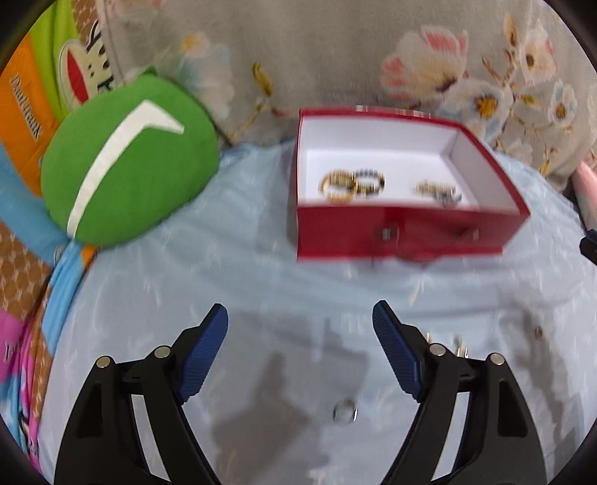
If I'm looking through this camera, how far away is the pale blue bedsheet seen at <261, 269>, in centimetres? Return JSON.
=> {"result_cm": 27.1}
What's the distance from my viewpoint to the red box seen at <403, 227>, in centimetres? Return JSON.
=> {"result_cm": 22.8}
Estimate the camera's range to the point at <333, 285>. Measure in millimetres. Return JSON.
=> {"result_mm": 252}
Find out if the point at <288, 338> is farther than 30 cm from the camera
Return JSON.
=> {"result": false}
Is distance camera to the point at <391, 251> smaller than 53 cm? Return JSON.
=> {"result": true}
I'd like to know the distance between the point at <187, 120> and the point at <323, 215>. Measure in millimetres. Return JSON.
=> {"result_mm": 318}
